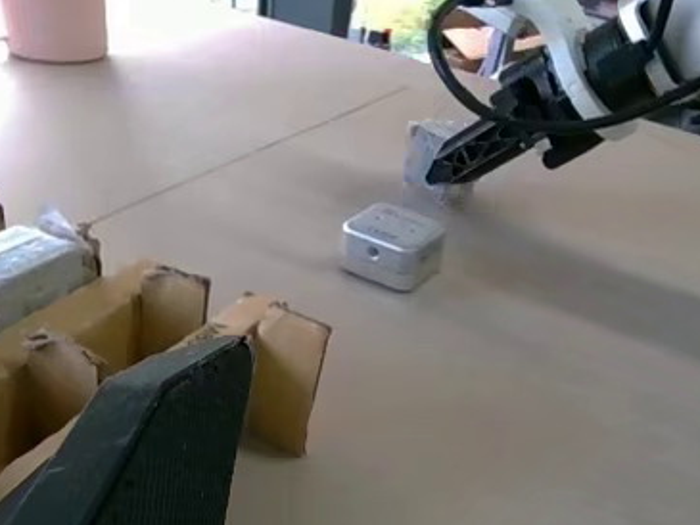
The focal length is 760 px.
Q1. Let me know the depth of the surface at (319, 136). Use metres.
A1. ~0.513 metres.

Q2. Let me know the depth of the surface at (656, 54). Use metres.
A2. ~0.326 metres.

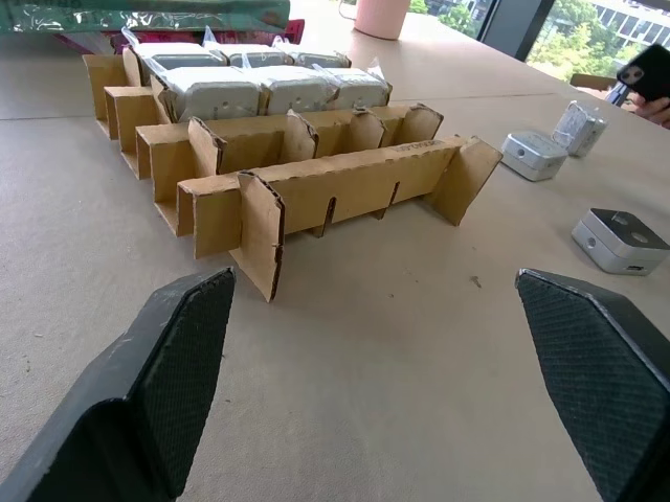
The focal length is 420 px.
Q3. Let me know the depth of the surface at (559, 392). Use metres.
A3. ~0.084 metres.

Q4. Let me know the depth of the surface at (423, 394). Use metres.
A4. ~0.149 metres.

